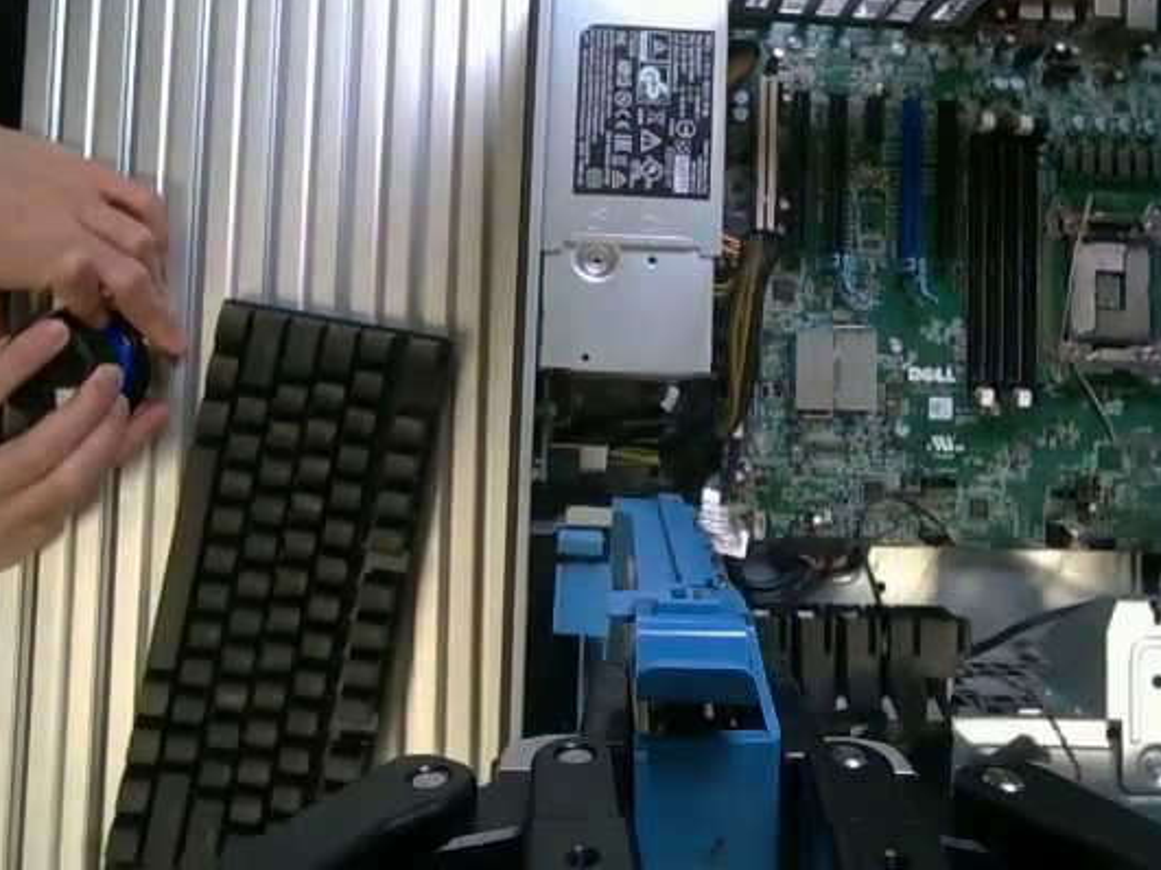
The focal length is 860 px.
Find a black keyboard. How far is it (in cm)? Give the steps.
Position in the image: (283, 562)
Edge pixels: (173, 582), (396, 629)
Span in pixels = √((396 − 173)² + (629 − 582)²) = 228 px
True span ≈ 11.5 cm
Depth = focal length × true span ÷ span in pixels = 860 × 11.5 ÷ 228 = 43.4 cm
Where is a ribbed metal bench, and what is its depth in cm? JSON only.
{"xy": [318, 84], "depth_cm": 48.2}
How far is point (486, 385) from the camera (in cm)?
47.6
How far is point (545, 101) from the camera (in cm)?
31.5
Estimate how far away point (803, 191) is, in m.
0.47
